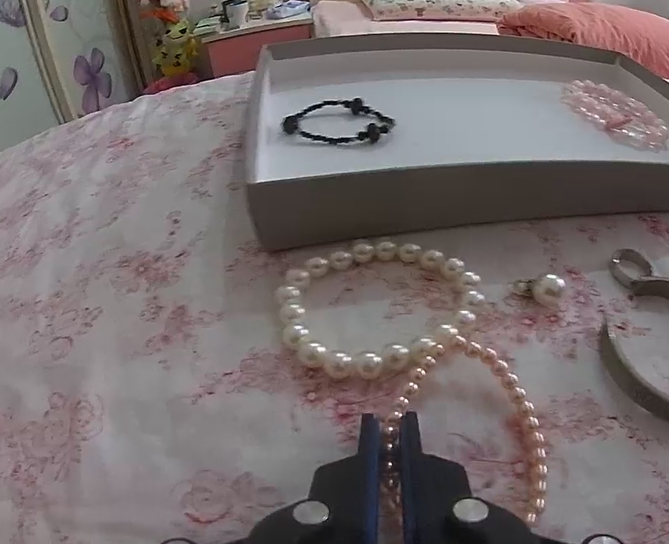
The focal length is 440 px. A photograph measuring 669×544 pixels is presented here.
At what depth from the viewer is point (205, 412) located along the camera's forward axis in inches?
5.31

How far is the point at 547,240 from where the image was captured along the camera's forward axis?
7.03 inches

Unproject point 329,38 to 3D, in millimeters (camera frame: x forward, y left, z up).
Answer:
(307, 9, 183)

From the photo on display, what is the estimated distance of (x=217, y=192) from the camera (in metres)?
0.22

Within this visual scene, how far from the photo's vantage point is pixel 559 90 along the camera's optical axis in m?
0.30

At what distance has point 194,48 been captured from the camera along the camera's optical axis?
171.5 centimetres

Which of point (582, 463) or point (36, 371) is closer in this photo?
point (582, 463)

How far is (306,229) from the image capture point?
0.18m

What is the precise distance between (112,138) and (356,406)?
0.943 ft

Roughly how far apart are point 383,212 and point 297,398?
0.08m

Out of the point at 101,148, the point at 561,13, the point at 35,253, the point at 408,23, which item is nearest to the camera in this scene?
the point at 35,253

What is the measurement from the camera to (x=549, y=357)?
0.14 meters

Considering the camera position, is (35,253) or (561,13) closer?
(35,253)

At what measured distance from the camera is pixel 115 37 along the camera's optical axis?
1.61 m

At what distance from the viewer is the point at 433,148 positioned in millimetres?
235

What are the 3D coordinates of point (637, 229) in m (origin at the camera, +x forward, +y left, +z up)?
(0.181, -0.151, 0.026)

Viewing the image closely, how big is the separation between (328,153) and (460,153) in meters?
0.07

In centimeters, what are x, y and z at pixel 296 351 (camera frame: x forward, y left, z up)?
(14.8, 1.3, -2.7)

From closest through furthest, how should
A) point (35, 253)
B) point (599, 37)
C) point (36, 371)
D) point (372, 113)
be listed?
point (36, 371) → point (35, 253) → point (372, 113) → point (599, 37)

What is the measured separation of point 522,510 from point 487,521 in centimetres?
5.6

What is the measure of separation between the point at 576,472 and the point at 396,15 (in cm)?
176.8

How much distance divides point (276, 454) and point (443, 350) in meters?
0.06

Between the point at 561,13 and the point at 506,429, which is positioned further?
the point at 561,13
